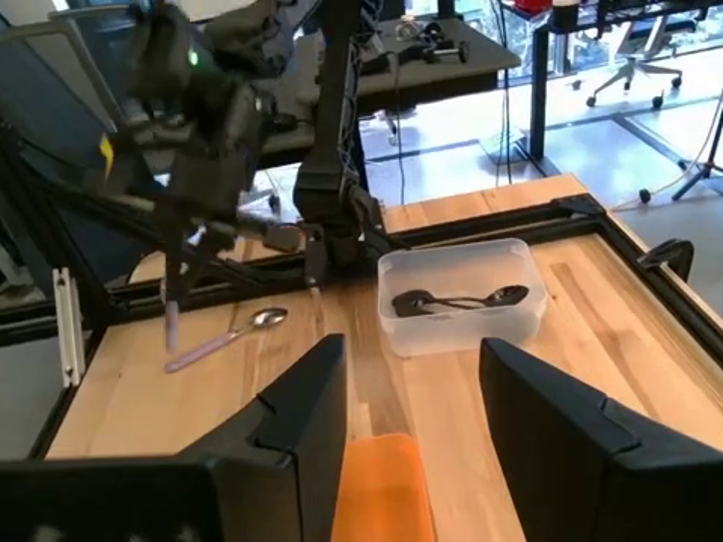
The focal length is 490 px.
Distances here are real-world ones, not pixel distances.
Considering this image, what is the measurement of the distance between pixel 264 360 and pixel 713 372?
0.494 metres

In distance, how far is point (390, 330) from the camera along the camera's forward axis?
0.553 metres

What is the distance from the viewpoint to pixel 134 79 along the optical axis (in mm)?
367

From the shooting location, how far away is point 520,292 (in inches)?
23.44

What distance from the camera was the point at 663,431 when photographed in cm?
6.4

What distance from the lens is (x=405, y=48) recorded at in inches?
41.47

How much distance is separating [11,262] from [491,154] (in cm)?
231.3

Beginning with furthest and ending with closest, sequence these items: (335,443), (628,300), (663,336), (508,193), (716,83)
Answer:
(716,83)
(508,193)
(628,300)
(663,336)
(335,443)

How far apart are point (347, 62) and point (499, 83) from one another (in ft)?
1.634

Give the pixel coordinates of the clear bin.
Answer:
(461, 295)

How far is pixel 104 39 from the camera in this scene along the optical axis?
1.791m

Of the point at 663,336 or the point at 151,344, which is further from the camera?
the point at 151,344

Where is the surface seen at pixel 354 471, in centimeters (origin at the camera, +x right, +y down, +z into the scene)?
(-0.6, 18.2, 44.2)

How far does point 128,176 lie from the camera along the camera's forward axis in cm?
41.3

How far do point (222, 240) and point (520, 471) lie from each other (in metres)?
0.386

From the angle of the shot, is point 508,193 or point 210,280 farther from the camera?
point 508,193

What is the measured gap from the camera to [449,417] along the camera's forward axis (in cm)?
49.4

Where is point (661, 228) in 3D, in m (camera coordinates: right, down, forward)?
(1.289, -0.184, 2.033)
